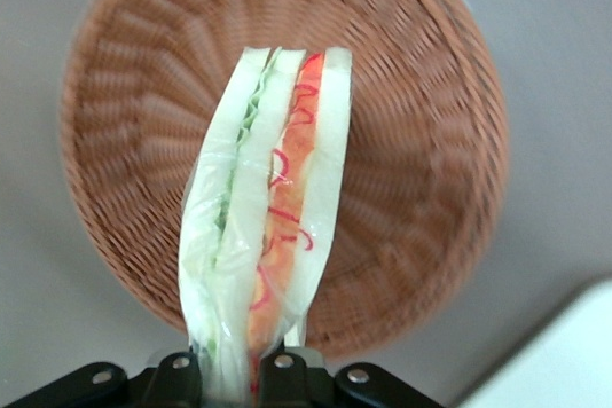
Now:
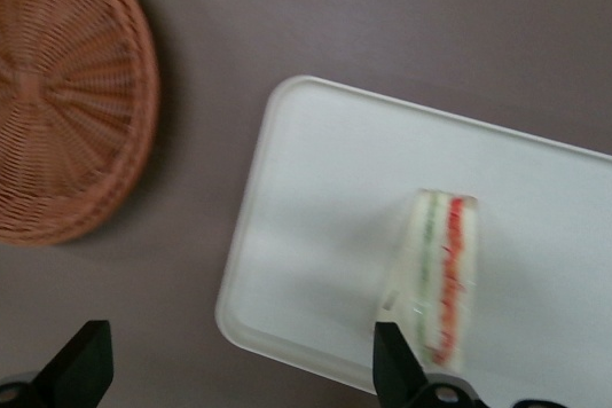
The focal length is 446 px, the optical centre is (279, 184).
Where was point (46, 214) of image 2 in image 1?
hidden
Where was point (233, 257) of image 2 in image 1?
out of view
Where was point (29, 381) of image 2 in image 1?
on the gripper
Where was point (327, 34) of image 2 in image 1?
out of view
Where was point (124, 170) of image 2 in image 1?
[380, 326]
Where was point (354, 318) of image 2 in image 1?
out of view
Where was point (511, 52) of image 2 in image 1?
out of view
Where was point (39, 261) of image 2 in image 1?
hidden
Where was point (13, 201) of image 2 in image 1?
hidden
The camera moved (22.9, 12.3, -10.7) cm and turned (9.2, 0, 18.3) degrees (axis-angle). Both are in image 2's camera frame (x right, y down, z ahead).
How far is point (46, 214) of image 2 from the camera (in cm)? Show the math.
Same point in image 1: hidden, so can't triangulate
Depth by eye ≈ 42.6 cm
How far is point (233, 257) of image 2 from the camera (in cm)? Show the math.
Same point in image 1: out of view, so can't triangulate
Depth by eye ≈ 43.1 cm
